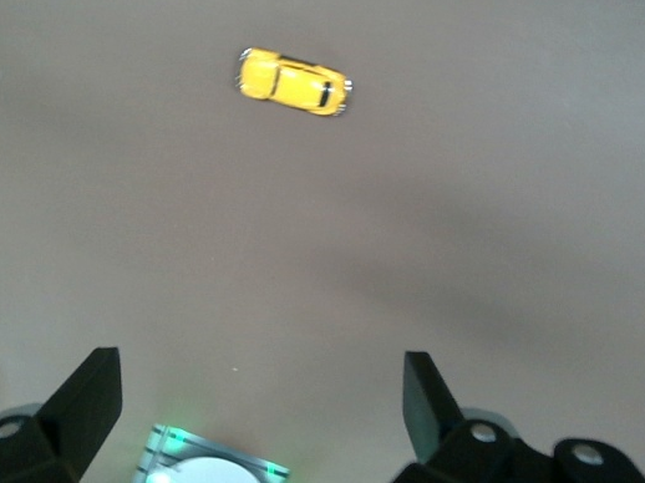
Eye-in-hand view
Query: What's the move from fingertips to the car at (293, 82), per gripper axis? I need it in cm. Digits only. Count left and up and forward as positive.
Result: -0.9, 12.3, 31.5
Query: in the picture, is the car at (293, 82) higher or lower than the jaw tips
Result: higher
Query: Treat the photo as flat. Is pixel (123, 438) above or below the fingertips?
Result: below
